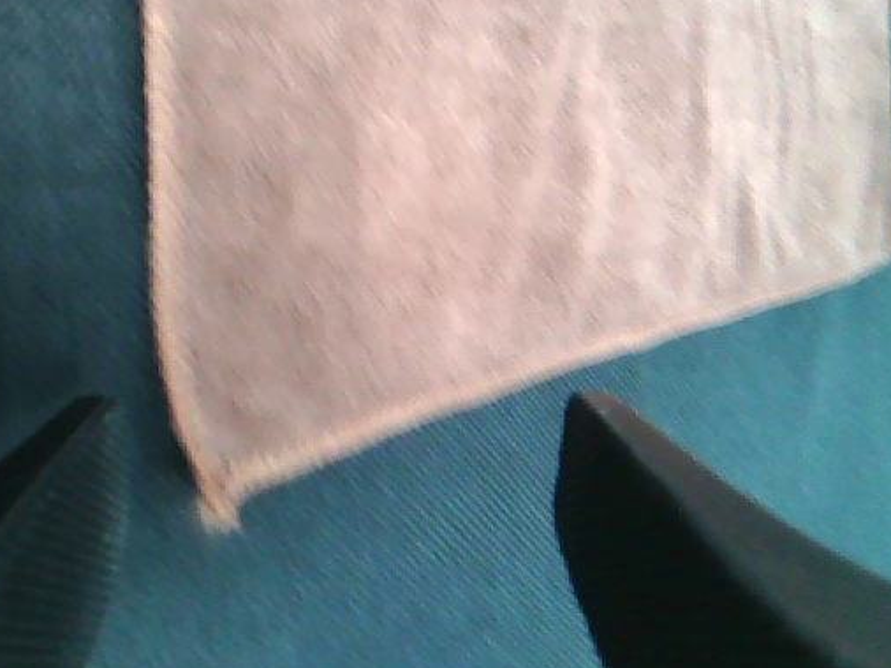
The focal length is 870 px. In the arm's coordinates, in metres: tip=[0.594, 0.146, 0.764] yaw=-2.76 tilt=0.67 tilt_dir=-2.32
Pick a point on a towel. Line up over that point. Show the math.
Towel: at (486, 145)
Spot straight below the gripper: (201, 389)
Error right in the picture ≈ 0.076 m
Error up in the picture ≈ 0.045 m
Picture right, in the arm's axes = (cos(yaw), sin(yaw)) = (cos(-2.76), sin(-2.76)) = (-0.928, -0.372)
Picture up, in the arm's axes = (-sin(yaw), cos(yaw)) = (0.372, -0.928)
Move = error right * picture right + error up * picture up = 0.076 * (-0.928, -0.372) + 0.045 * (0.372, -0.928) = (-0.054, -0.070) m
New position = tip + move = (0.594, 0.146) + (-0.054, -0.070) = (0.540, 0.076) m
Distance to move = sqrt((-0.054)^2 + (-0.070)^2) = 0.088 m
Lined up to begin with (within 0.02 m)? 0.088 >= 0.02, so no
